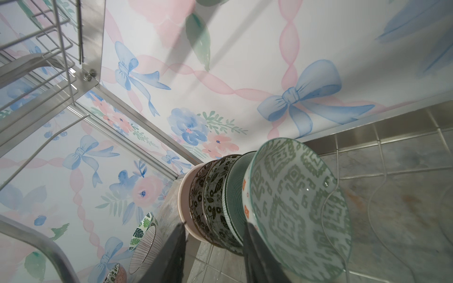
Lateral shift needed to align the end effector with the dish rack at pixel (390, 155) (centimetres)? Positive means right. +21.3
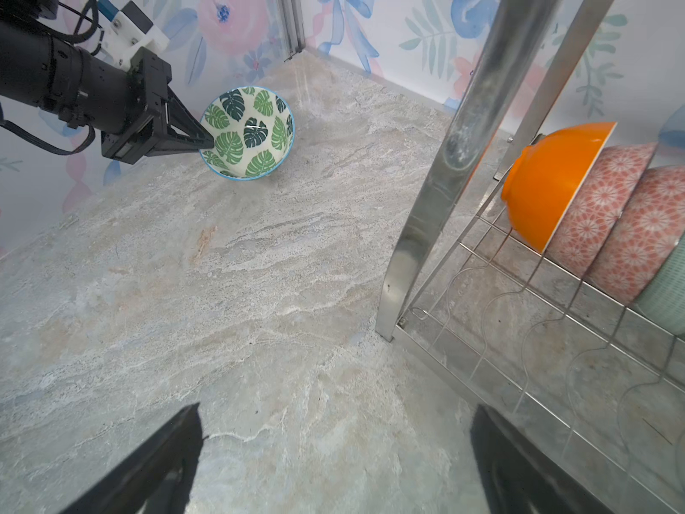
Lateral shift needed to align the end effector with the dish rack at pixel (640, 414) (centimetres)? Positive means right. +27.4
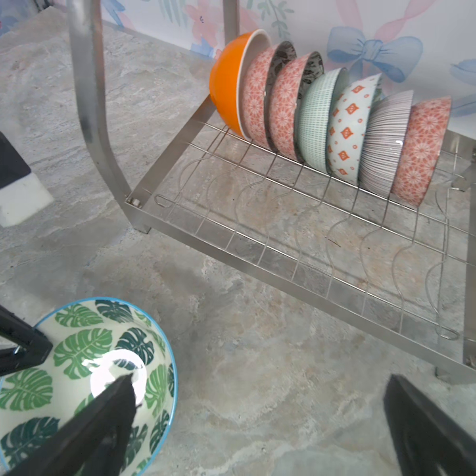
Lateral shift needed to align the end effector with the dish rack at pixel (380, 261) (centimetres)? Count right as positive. +15.7
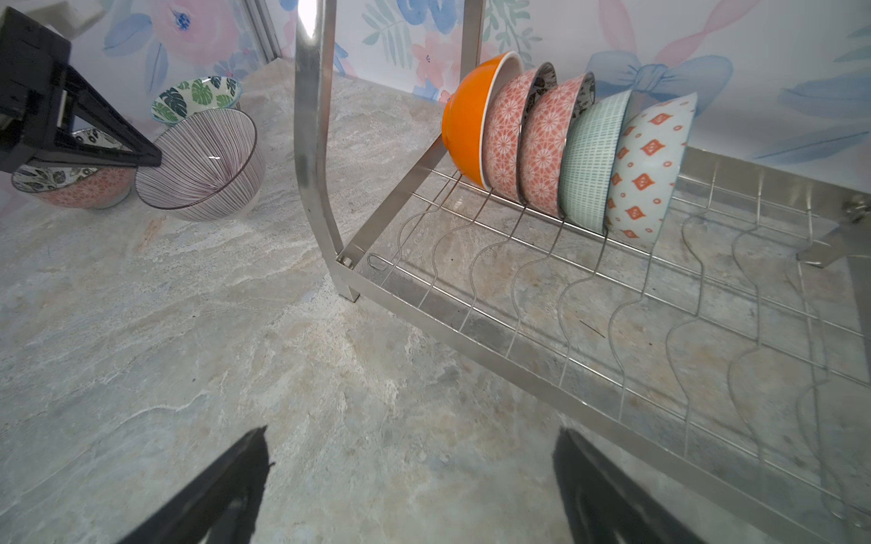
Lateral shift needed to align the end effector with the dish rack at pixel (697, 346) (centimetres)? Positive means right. +25.0
